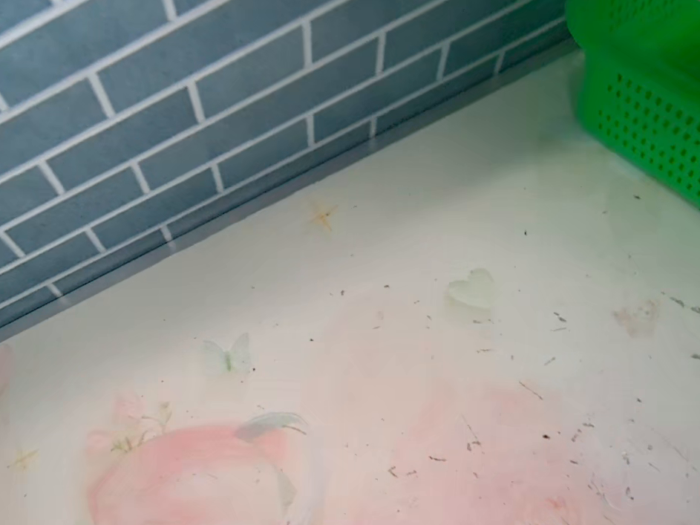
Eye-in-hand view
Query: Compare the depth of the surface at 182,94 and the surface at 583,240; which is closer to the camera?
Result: The surface at 182,94 is closer.
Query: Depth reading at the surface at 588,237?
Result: Looks like 45.5 cm.
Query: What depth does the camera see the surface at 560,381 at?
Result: The surface at 560,381 sits about 39.9 cm away.
